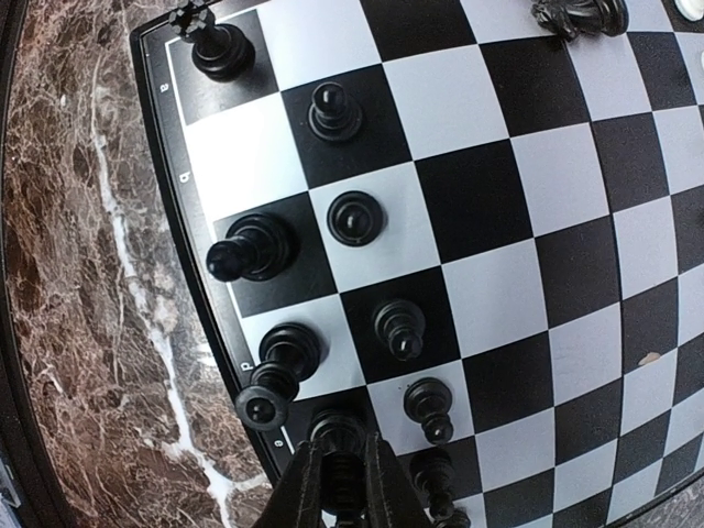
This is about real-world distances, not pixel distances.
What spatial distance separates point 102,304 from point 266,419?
10.1 cm

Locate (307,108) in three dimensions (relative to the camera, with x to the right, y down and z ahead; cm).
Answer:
(-1.0, -4.6, 10.4)

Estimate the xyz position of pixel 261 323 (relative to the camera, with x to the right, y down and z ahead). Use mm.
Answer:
(-25, 18, 114)

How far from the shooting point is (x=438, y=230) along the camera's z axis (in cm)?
10.8

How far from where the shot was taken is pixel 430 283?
0.362ft

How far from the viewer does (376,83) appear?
0.102m

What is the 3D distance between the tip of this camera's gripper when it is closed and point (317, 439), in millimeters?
21

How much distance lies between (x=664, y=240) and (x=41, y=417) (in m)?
0.300

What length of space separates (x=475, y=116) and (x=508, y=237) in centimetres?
3.8

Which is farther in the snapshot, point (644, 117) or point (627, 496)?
point (627, 496)

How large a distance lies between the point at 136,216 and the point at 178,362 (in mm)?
59

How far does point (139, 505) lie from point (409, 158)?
20.9cm

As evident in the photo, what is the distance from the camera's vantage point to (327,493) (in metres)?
0.071

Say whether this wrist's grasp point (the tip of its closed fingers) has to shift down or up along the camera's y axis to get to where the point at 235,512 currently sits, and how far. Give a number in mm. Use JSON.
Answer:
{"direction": "down", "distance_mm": 66}

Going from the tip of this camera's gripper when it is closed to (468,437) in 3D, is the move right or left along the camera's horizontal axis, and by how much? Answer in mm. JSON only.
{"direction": "right", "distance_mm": 44}

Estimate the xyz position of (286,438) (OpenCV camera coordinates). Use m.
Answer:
(-0.019, 0.060, 0.121)

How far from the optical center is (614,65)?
0.315 ft

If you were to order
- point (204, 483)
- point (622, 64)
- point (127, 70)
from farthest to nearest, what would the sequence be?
point (204, 483)
point (127, 70)
point (622, 64)

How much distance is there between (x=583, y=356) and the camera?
11.3cm

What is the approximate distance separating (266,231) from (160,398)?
9.4 cm

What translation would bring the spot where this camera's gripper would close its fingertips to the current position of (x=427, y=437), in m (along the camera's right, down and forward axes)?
(0.023, -0.004, 0.002)

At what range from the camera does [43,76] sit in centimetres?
11.9

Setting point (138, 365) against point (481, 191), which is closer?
point (481, 191)

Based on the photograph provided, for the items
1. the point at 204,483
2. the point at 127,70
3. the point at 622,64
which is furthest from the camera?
the point at 204,483

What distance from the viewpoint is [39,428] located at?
149 mm

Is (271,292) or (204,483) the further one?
(204,483)

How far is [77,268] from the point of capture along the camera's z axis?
13.2cm
